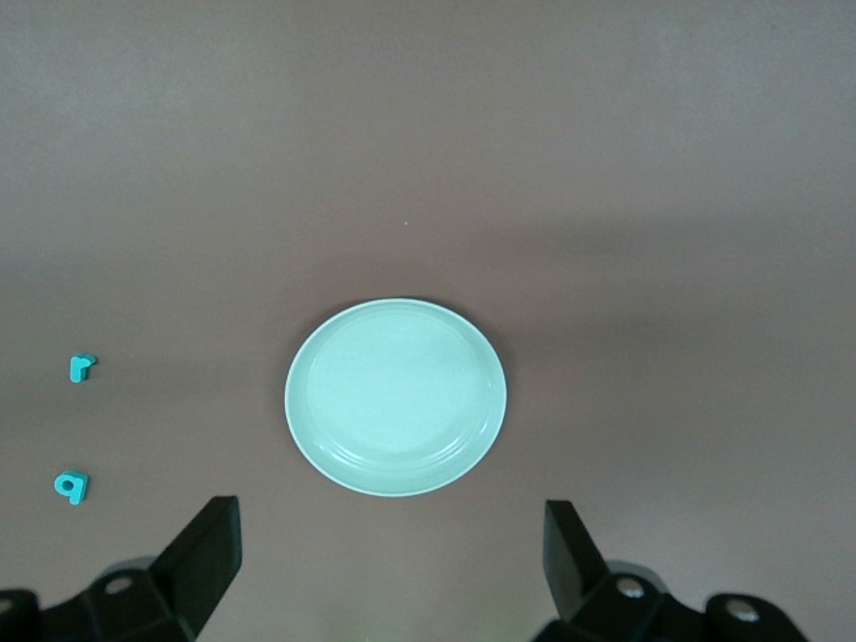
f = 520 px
- Lateral offset, tool tip to the green plate @ (395,397)? Answer in a sentence.
- Compared with the fingertips, the green plate @ (395,397) sits off to the side by 0.020 m left.
- Tell me the distance between the camera and the green plate @ (395,397). Answer in a sentence.
- Seen from the camera, the green plate @ (395,397) lies at a depth of 0.488 m.
